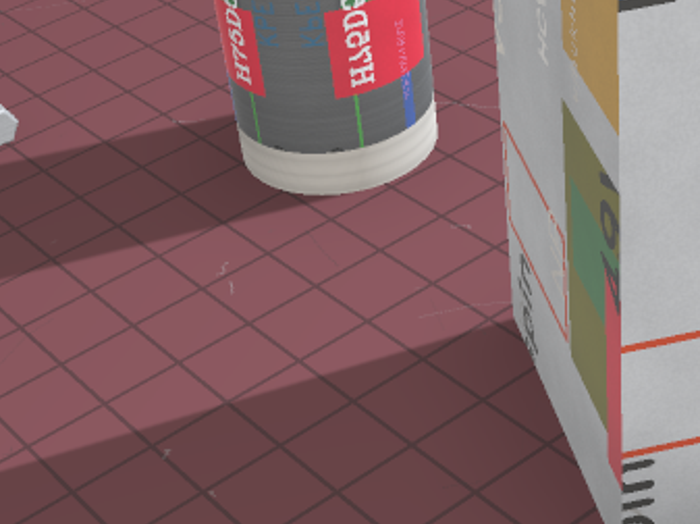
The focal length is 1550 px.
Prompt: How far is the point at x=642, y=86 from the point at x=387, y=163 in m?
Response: 0.211 m.

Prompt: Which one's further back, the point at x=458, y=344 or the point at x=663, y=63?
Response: The point at x=458, y=344.

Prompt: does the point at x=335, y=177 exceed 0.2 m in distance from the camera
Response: Yes.

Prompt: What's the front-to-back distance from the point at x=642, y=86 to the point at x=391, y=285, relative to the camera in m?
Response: 0.166 m.

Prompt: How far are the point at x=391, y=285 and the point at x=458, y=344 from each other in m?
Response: 0.034 m.

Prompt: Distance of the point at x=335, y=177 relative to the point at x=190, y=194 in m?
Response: 0.048 m.

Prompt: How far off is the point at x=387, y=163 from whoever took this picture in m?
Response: 0.481 m.

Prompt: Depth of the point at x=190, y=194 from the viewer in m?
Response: 0.493 m.

